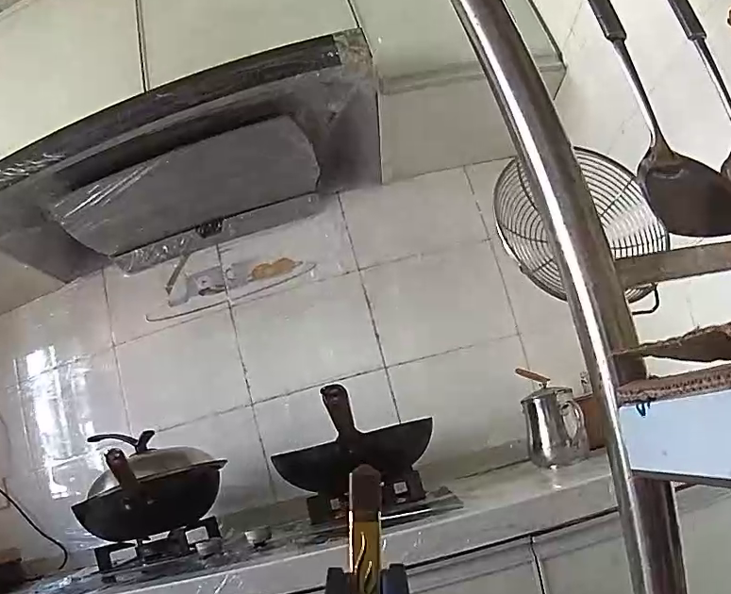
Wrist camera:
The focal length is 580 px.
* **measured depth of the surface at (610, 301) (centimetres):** 33.0
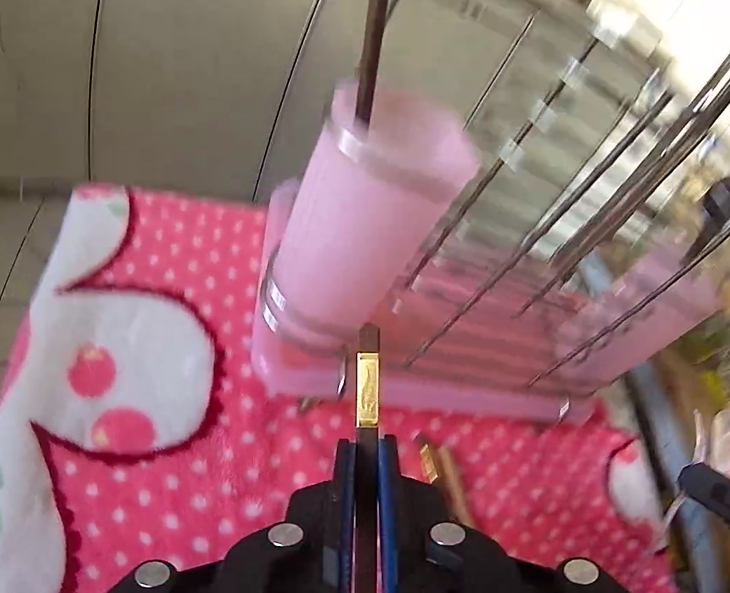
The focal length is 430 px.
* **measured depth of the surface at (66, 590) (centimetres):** 13.0
